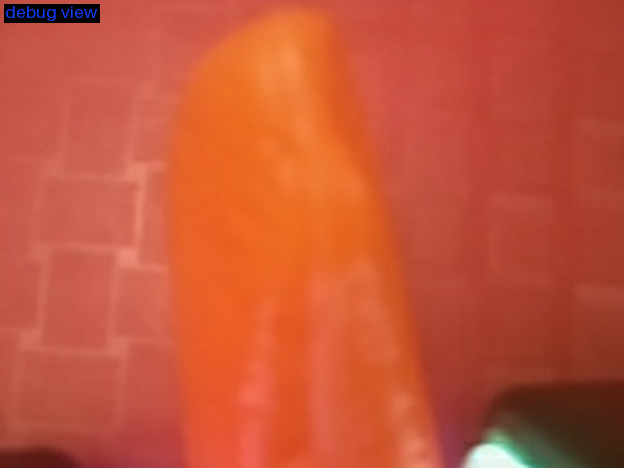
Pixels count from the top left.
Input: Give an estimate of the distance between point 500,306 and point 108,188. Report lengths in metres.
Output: 0.039
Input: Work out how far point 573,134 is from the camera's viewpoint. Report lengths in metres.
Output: 0.075
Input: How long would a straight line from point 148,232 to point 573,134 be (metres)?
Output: 0.043
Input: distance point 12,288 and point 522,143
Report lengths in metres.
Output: 0.052
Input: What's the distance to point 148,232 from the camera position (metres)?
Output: 0.070
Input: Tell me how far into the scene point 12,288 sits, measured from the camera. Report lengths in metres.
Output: 0.069
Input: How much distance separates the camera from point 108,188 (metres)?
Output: 0.071
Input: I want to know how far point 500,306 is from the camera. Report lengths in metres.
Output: 0.071
